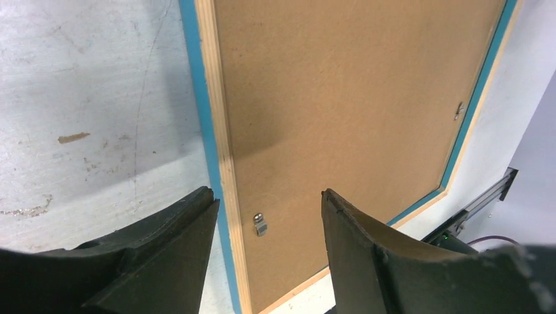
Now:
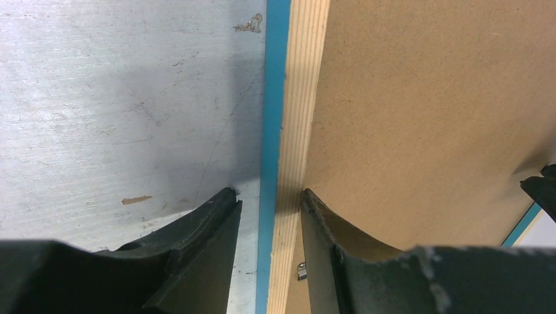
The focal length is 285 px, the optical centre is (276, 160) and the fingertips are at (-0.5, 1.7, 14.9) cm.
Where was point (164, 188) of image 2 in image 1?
[101, 124]
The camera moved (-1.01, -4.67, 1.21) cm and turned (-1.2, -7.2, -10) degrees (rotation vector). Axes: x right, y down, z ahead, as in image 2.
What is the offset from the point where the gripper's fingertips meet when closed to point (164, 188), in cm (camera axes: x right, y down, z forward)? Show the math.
Same point in image 1: (101, 124)
Lens distortion: small
With the camera's turn undone = (101, 124) rotated by (1.2, 7.2, 10) degrees = (155, 95)
Shift in y = 95 - 188 = -93 px
Pixels from centre = 95 - 160 = -65 px
Depth = (focal length × move down - pixels from centre × move ahead) / shift = (285 × (-4.67) - (-65) × 1.21) / (-93) = (-1330.95 - (-78.65)) / (-93) = -1252.3 / (-93) = 13.5 cm
Right of the camera = (x - centre x) × depth / focal length = (164 - 276) × 13.5 / 285 = -5.3 cm
Down from the camera = (y - centre y) × depth / focal length = (188 - 160) × 13.5 / 285 = 1.3 cm
From the fingertips = (right, down, depth) - fingertips = (-5.3, 1.3, 13.5) - (-0.5, 1.7, 14.9) = (-4.8, -0.4, -1.4) cm
Would closing now pinch that exact spot? maybe
